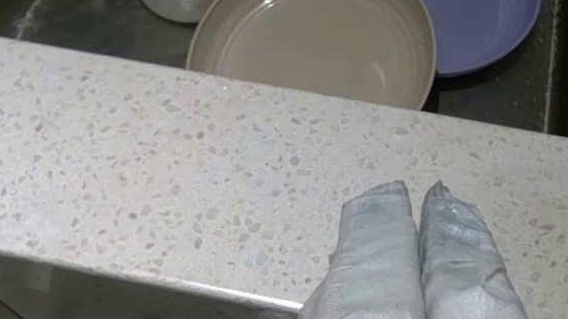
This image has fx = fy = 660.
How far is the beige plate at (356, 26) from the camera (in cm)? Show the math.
Real size ≈ 17.9 cm
Edge pixels: (215, 1), (434, 40)
Size in pixels = sqrt((434 - 215)^2 + (40 - 1)^2) = 222 px
Distance = focal length * real size / size in pixels = 660 * 17.9 / 222 = 53.2 cm
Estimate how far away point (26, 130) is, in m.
0.265
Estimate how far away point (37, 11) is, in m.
0.587
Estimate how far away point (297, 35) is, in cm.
53.0
